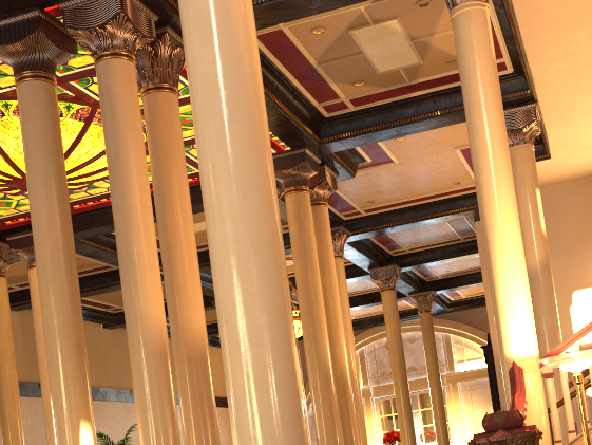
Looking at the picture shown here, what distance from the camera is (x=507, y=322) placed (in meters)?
7.99

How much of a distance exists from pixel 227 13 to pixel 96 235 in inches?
473

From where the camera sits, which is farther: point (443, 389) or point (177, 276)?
point (443, 389)

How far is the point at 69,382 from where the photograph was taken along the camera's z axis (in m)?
8.45

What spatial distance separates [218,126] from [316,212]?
9604 millimetres

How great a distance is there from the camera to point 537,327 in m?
12.1

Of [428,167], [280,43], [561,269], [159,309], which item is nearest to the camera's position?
[159,309]

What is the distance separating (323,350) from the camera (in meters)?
12.7

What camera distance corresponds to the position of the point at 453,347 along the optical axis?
29053 mm

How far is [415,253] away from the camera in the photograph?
21545mm

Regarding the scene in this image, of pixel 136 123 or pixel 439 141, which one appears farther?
pixel 439 141

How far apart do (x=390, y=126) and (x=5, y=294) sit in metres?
7.10

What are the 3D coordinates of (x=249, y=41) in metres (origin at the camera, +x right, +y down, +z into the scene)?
(-0.22, -0.83, 4.64)

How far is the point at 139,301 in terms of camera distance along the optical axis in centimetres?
834

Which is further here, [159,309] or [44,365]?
[44,365]

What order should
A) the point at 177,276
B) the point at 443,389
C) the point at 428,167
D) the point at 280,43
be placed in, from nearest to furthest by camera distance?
the point at 177,276 < the point at 280,43 < the point at 428,167 < the point at 443,389

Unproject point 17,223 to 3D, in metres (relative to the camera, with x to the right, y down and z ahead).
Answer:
(-4.53, 0.09, 16.01)

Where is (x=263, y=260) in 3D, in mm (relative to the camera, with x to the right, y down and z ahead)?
(-147, 177, 4310)

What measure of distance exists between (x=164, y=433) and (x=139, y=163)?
96.5 inches

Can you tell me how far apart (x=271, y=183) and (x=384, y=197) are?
1275 centimetres

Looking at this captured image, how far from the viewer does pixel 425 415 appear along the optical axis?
94.9 ft

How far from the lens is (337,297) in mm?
13762

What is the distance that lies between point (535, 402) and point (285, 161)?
6.45 m
